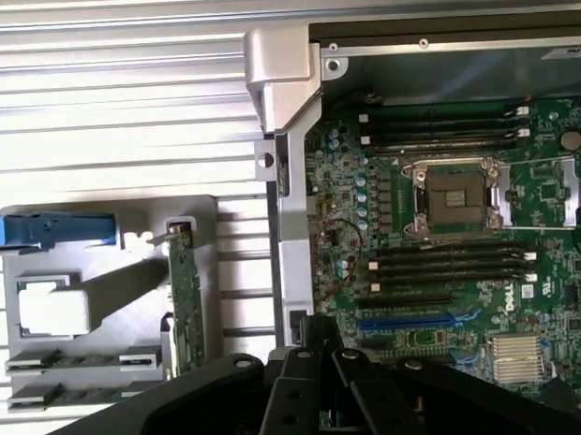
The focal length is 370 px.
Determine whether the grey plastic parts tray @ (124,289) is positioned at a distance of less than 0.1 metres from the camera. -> no
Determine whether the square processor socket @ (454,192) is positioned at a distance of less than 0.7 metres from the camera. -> yes
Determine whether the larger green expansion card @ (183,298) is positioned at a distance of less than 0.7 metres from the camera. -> yes
